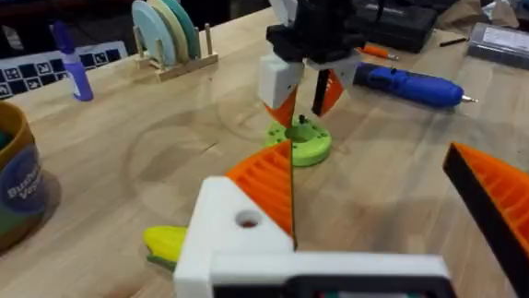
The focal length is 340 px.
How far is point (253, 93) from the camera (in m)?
0.569
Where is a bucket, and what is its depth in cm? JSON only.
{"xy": [14, 187], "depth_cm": 28.9}
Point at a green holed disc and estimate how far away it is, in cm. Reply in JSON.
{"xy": [299, 143], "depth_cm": 43.5}
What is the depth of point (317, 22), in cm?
34.1
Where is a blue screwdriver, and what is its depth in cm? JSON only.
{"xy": [405, 86], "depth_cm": 56.4}
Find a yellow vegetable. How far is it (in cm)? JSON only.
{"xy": [166, 241], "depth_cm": 30.1}
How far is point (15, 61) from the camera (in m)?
1.258
